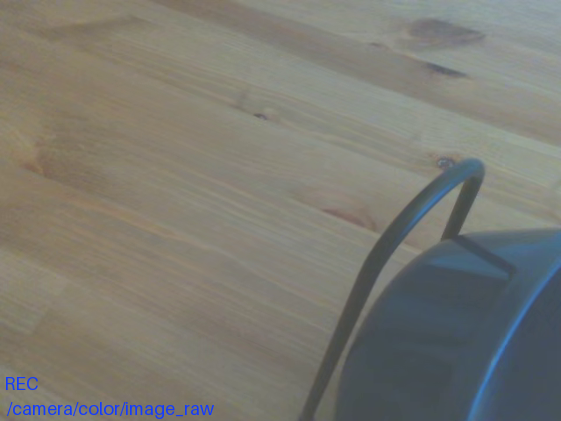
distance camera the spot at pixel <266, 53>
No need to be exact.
363 mm.

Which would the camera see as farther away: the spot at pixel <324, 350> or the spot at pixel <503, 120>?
The spot at pixel <503, 120>.

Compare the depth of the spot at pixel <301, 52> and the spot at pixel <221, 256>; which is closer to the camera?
The spot at pixel <221, 256>.

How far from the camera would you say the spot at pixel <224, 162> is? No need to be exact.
311 mm.

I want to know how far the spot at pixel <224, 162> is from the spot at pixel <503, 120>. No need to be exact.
171 mm.

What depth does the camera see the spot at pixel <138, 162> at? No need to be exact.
310 mm.

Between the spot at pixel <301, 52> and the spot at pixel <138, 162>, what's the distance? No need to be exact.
136 mm.

